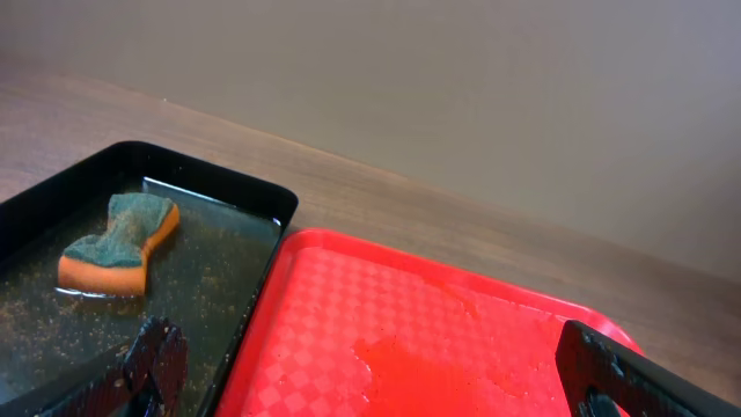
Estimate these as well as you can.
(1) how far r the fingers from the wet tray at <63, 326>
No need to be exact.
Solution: About 10 inches.
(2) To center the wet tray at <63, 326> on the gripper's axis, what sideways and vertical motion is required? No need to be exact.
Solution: Left by 8 inches; down by 4 inches.
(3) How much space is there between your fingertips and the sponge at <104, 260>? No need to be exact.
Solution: About 10 inches.
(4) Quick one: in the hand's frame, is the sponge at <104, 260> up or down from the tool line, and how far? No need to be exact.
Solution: Down by 3 inches.
